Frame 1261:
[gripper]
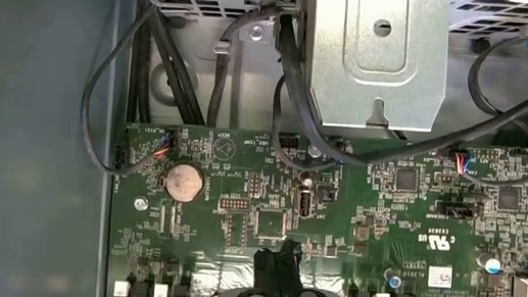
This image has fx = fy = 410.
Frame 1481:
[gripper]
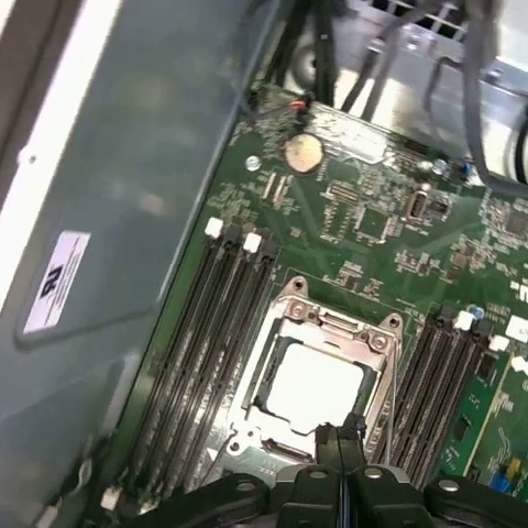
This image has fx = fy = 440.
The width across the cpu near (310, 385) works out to 1.7 inches.
